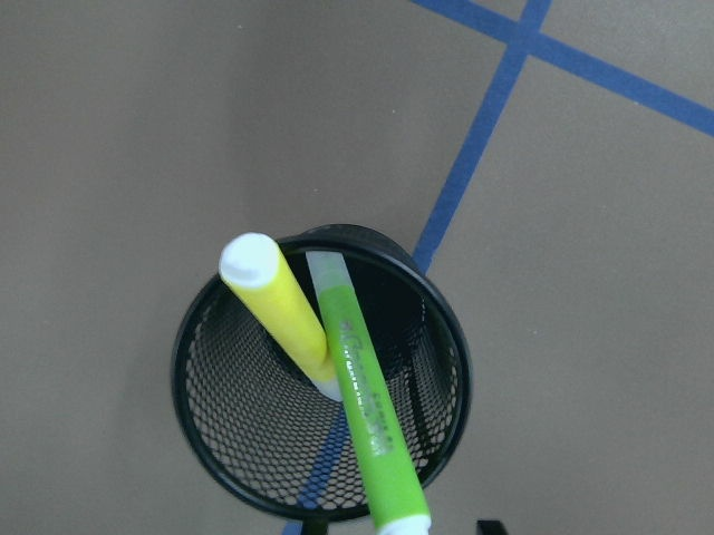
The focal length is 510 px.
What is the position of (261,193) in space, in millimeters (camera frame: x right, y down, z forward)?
(-45, -34, 241)

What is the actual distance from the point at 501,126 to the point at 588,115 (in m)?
0.04

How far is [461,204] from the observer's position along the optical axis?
23.9 cm

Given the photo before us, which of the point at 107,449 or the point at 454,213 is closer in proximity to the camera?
the point at 454,213

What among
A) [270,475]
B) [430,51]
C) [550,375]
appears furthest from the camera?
[550,375]

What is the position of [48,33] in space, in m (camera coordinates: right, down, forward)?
(-0.140, -0.105, 0.232)

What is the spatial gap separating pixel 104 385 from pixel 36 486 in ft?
0.23

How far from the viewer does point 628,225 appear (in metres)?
0.24

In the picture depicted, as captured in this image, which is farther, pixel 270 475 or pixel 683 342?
pixel 683 342

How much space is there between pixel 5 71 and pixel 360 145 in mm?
167

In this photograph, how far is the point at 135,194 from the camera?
24.3 centimetres

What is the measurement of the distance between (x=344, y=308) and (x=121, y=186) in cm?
12.8

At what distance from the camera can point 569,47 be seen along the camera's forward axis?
22.6 cm

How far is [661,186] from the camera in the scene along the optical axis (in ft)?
0.77

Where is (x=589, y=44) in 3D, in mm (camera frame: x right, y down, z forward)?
(102, -98, 226)

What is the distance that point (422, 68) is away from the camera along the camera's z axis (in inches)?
9.05

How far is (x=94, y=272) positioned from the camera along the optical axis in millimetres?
249

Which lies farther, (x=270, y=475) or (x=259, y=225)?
(x=259, y=225)

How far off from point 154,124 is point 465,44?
0.15 m

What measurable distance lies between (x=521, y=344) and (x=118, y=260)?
0.650 ft

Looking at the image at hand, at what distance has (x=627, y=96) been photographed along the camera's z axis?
0.23 meters

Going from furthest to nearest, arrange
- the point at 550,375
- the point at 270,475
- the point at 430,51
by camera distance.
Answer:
1. the point at 550,375
2. the point at 430,51
3. the point at 270,475

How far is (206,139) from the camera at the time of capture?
238 millimetres
